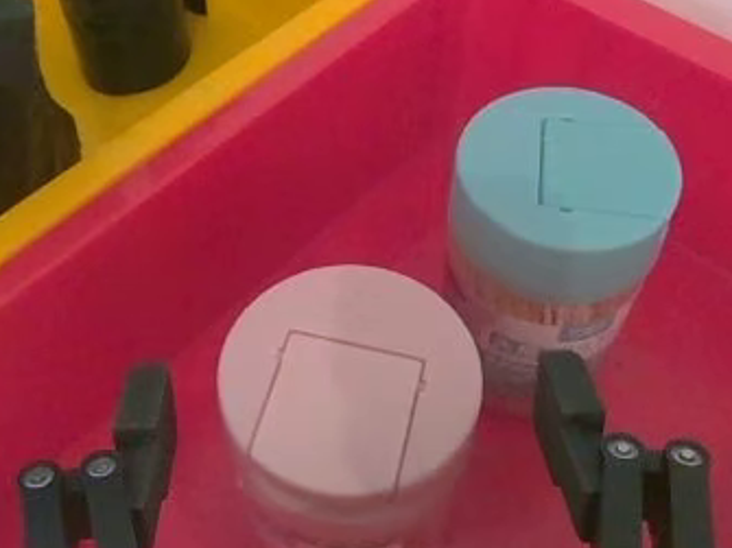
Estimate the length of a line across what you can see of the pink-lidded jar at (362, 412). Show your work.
True size: about 4.6 cm
Edges: (221, 412), (479, 412)
Size in pixels = 479 - 221 = 258 px
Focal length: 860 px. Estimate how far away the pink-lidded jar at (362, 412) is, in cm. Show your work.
Depth = focal length * true size / size in pixels = 860 * 4.6 / 258 = 15.3 cm
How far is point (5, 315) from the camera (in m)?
0.192
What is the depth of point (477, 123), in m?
0.198
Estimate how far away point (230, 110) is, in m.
0.226
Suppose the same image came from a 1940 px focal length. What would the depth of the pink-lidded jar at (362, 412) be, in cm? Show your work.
Depth = focal length * true size / size in pixels = 1940 * 4.6 / 258 = 34.6 cm
